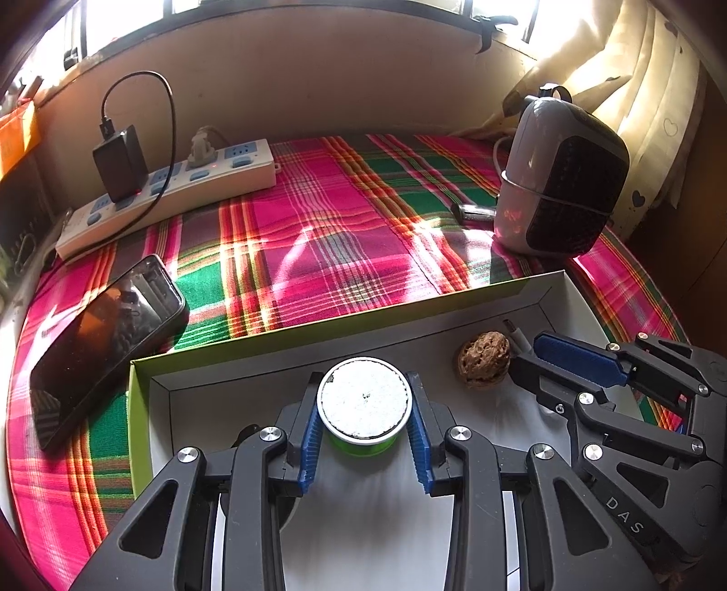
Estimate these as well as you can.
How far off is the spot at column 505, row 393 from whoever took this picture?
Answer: 135mm
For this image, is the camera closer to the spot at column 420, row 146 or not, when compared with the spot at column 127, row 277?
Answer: no
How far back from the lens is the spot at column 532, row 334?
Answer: 157mm
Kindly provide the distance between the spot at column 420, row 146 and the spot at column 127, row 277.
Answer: 363mm
